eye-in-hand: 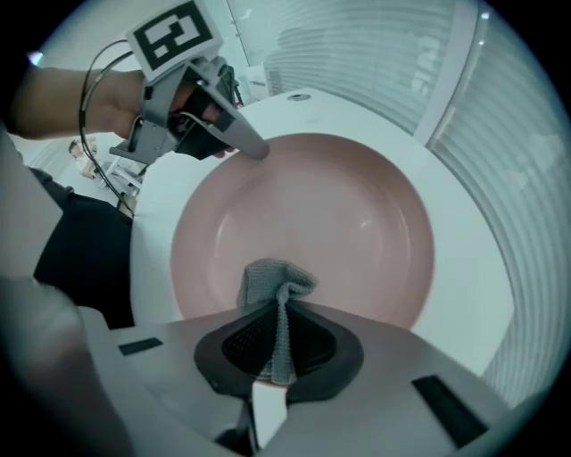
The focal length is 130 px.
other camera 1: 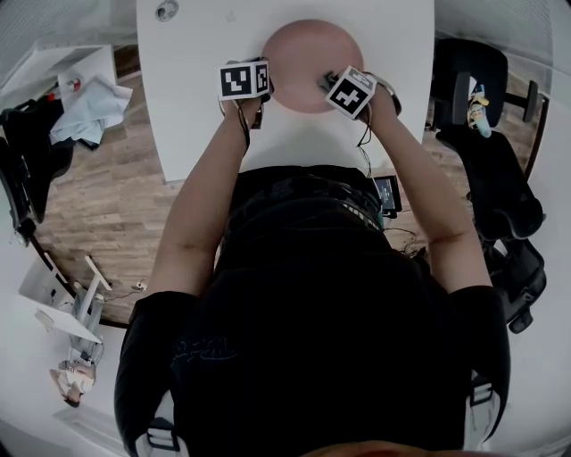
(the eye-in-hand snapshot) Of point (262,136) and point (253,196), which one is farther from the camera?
Probably point (262,136).
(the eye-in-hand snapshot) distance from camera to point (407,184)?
About 10.4cm.
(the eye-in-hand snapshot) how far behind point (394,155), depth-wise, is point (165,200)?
Around 4.9cm deeper.
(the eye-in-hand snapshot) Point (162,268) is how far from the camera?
It's about 15.6cm away.
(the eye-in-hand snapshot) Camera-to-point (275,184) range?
Roughly 16.7cm.
